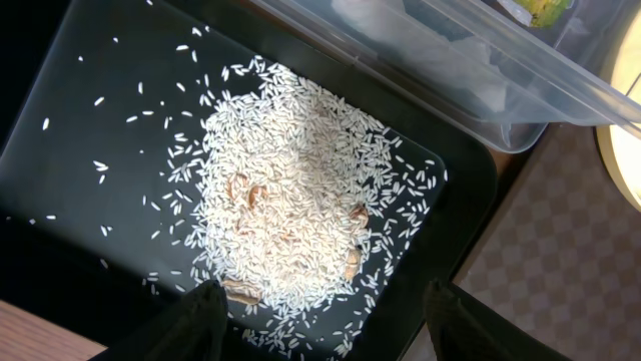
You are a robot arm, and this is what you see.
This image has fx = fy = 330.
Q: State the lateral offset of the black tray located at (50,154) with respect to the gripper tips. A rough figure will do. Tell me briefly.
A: 0.16 m left, more or less.
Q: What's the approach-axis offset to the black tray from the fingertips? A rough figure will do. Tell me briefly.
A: Around 0.11 m to go.
